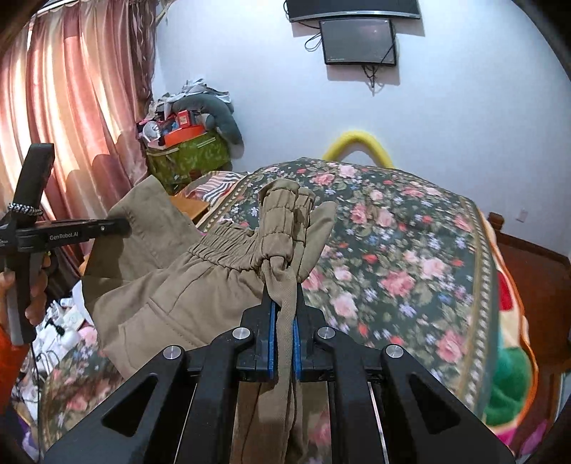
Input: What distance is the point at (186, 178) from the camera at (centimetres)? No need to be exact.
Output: About 143 cm.
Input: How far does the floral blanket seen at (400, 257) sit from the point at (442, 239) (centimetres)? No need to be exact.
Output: About 10 cm.
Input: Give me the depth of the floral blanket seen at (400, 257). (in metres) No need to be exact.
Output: About 0.40 m.
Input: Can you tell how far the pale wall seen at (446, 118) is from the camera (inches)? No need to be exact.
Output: About 32 in.
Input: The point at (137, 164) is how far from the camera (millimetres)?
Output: About 1476 mm.
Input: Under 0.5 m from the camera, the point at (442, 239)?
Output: Yes.
